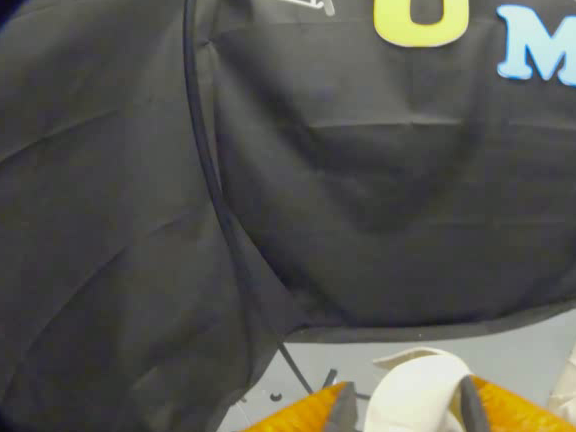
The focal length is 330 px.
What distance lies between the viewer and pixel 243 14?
2.683ft

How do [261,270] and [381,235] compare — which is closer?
[381,235]

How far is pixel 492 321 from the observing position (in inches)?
39.74

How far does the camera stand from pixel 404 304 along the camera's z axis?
106.2 cm

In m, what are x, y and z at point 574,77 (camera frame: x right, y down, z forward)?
(0.726, -0.468, 0.530)

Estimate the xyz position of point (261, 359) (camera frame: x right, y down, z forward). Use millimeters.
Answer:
(-162, 689, 1272)

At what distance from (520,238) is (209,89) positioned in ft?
3.684

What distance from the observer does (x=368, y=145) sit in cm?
82.9

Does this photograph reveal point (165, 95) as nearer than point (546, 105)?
No

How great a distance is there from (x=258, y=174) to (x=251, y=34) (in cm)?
49.4

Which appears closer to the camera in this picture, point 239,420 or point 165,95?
point 165,95

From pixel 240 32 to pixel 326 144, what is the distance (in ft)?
1.643

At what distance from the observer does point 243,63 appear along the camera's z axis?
865 millimetres

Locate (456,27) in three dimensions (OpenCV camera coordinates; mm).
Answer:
(383, -586, 624)

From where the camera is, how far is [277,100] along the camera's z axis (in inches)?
34.33

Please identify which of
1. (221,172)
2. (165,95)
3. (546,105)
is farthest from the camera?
(221,172)

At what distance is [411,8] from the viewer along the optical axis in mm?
655

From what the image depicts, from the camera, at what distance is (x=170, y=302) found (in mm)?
944

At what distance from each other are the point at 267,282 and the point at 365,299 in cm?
37.1

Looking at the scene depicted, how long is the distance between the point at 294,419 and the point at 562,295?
4.166 ft

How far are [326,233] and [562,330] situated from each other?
3.406 feet

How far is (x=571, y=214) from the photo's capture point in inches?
27.20

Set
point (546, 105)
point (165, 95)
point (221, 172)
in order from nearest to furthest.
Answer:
point (546, 105)
point (165, 95)
point (221, 172)
